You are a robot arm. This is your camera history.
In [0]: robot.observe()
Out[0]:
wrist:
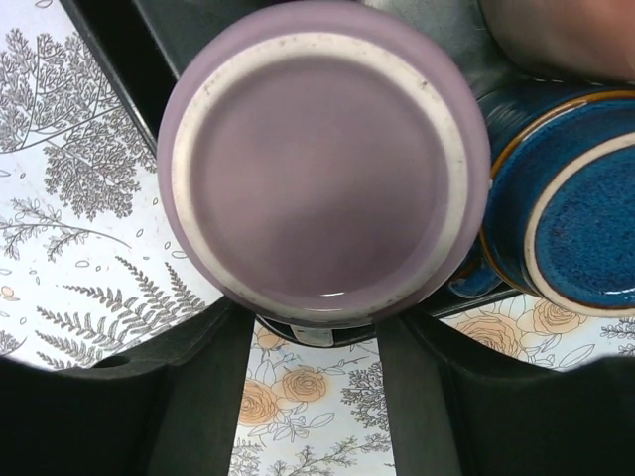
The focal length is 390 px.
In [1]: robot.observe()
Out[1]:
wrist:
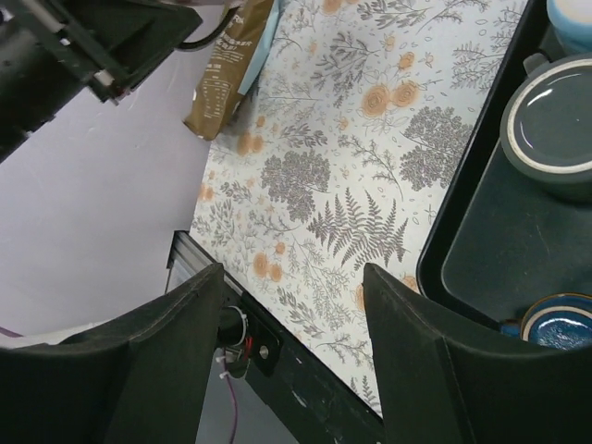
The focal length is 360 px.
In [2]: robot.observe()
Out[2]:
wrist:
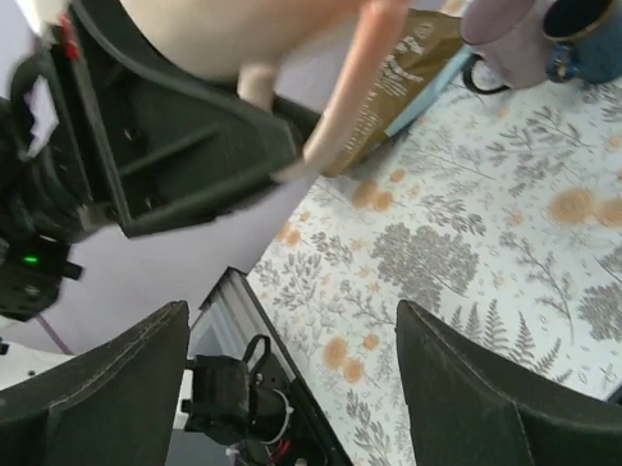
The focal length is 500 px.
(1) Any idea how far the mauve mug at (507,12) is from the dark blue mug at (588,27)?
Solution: Between the mauve mug at (507,12) and the dark blue mug at (588,27), the distance is 11.9 cm.
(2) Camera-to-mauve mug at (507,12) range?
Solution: The mauve mug at (507,12) has a depth from the camera of 54.2 cm.
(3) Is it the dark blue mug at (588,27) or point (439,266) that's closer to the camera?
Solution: Comparing the dark blue mug at (588,27) and point (439,266), the smaller distance from the camera belongs to the dark blue mug at (588,27).
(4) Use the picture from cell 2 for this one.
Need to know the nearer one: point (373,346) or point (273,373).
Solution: Looking at point (373,346) and point (273,373), what sits nearer the lens is point (373,346).
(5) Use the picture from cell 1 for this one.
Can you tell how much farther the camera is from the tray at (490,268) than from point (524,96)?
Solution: Along the optical axis, the tray at (490,268) is offset behind point (524,96) by 9.0 cm.
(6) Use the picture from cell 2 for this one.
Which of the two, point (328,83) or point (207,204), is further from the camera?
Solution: Of point (328,83) and point (207,204), the one with the larger depth is point (328,83).
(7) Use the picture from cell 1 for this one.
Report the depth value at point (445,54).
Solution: Point (445,54) appears at a camera distance of 37.8 cm.
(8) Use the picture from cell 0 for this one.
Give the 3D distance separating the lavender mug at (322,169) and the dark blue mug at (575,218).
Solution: Taking depth into account, the lavender mug at (322,169) and the dark blue mug at (575,218) are 6.4 cm apart.
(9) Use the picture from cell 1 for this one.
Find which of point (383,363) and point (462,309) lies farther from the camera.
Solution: Measured from the camera, the farther of point (383,363) and point (462,309) is point (462,309).
